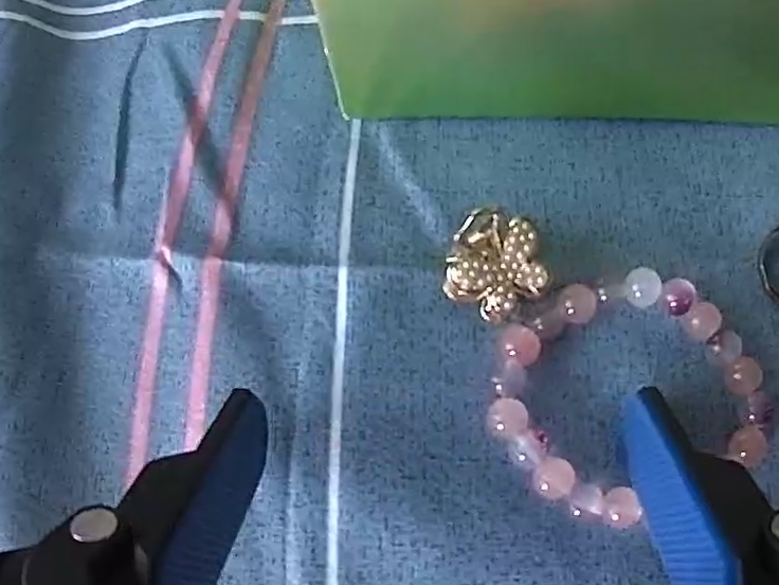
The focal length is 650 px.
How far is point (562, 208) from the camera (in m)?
0.150
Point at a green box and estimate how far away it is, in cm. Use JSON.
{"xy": [707, 14], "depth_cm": 12.5}
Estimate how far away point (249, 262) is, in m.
0.147
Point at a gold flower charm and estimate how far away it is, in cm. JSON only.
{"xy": [495, 268], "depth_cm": 12.9}
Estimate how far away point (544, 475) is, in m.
0.117
